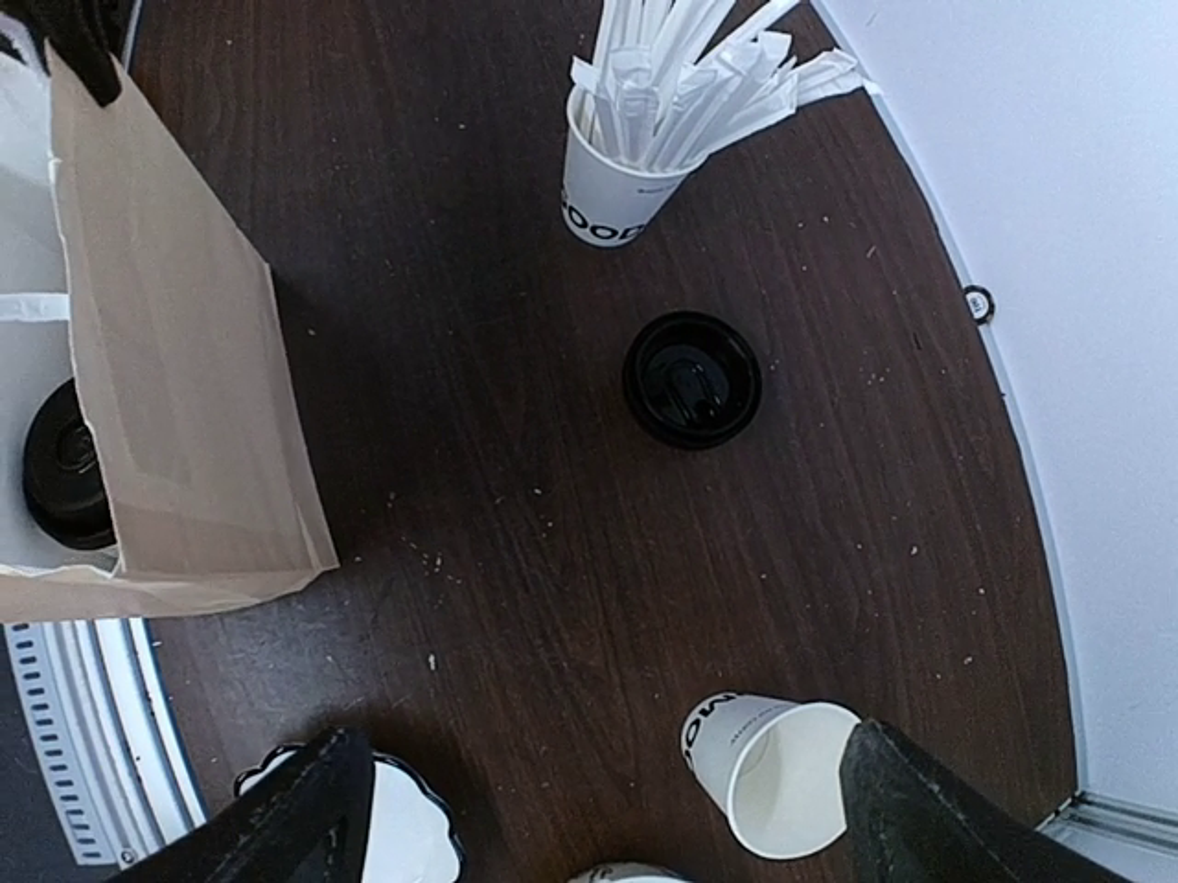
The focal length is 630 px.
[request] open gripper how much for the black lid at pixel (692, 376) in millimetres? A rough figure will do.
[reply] 90 mm.
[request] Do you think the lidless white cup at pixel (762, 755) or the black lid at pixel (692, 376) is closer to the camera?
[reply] The lidless white cup.
